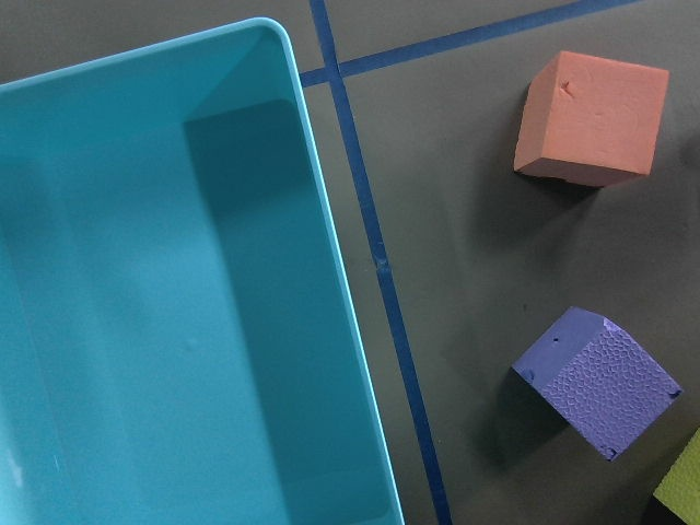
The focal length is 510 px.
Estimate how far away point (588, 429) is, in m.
0.30
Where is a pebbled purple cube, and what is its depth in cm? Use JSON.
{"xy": [586, 365], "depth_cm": 29.8}
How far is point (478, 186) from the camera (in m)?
0.35
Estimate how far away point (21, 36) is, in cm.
35.0
